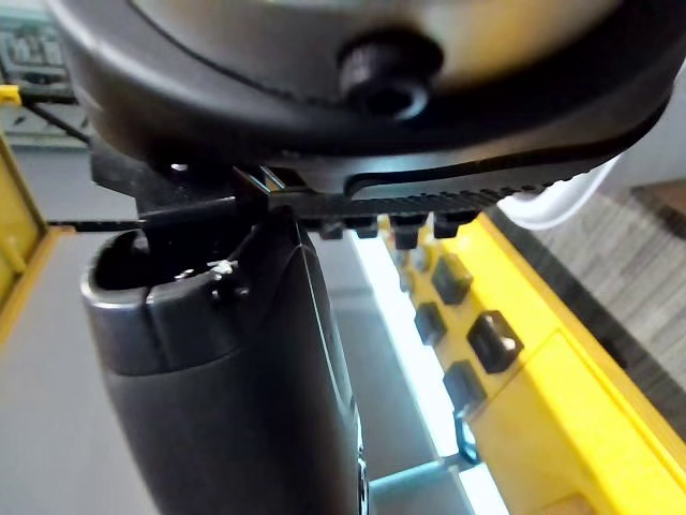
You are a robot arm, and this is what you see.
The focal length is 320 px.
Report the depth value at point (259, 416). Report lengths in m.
0.061

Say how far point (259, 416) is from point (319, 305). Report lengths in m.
0.030

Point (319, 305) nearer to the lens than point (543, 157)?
nope

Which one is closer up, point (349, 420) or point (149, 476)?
point (149, 476)

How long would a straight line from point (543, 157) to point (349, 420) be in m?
0.080

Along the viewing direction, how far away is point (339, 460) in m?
0.082

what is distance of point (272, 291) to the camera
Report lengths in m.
0.063

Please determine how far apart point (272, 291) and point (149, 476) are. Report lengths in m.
0.045

